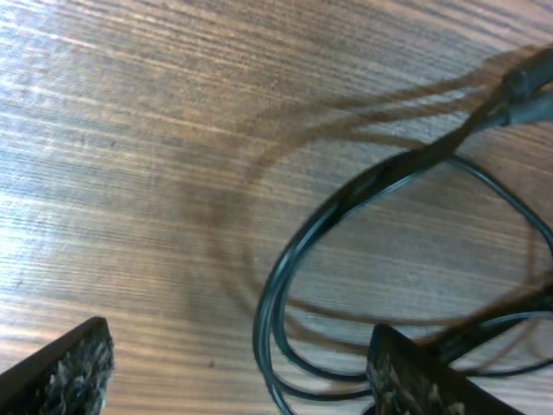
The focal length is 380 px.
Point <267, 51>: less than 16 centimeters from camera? yes
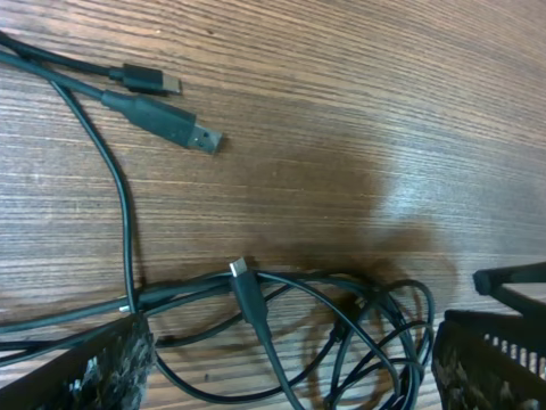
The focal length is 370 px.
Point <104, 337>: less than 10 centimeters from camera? yes
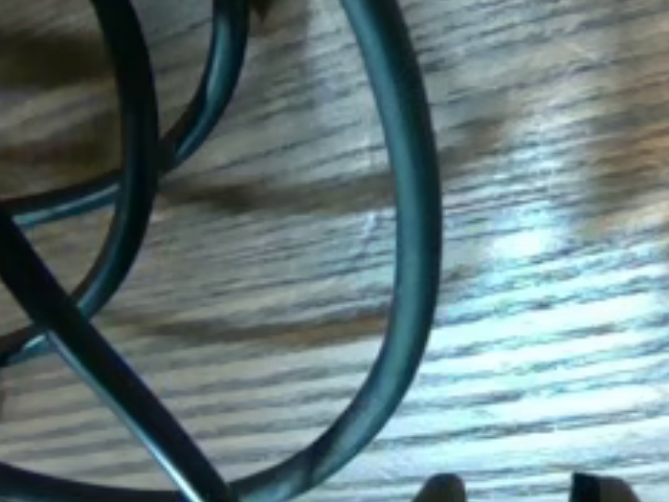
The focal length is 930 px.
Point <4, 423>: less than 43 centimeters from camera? yes
